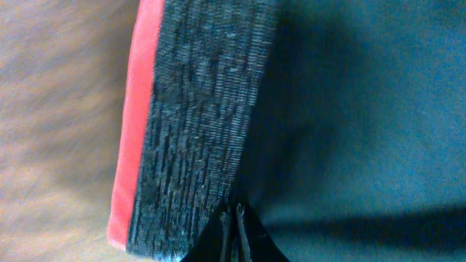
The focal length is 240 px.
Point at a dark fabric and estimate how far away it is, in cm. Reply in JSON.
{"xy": [217, 32], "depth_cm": 8.2}
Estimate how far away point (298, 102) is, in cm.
9.1
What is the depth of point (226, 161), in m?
0.09
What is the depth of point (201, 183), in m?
0.09
